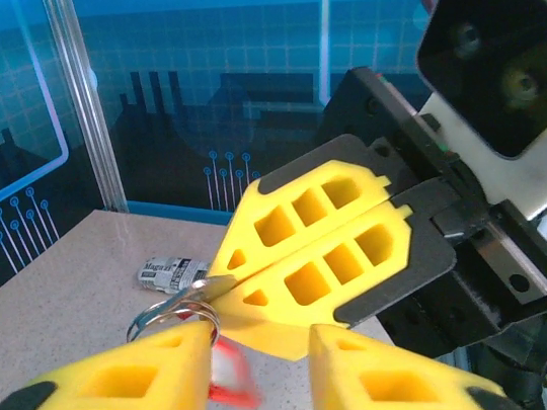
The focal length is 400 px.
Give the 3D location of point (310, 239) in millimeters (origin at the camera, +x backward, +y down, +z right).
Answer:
(-112, 10, 10)

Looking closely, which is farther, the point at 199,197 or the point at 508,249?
the point at 199,197

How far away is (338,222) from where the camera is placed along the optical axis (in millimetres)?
114

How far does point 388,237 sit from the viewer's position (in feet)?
0.38

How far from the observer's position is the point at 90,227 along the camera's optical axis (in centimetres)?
83.3

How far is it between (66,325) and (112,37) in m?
0.53

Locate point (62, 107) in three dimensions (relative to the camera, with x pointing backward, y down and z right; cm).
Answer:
(-76.9, -19.7, -42.7)

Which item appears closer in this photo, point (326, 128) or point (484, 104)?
point (484, 104)

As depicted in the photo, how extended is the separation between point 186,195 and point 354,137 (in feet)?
2.60

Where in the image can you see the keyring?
(194,310)

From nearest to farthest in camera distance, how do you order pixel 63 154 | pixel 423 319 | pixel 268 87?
pixel 423 319
pixel 268 87
pixel 63 154

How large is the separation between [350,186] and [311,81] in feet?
1.96

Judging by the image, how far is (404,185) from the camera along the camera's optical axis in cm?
12.3

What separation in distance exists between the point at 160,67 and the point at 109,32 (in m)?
0.12

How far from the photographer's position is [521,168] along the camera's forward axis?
0.12 m

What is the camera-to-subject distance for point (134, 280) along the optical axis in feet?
2.23

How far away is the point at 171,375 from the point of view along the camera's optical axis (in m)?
0.07

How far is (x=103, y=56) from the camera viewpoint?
761 millimetres
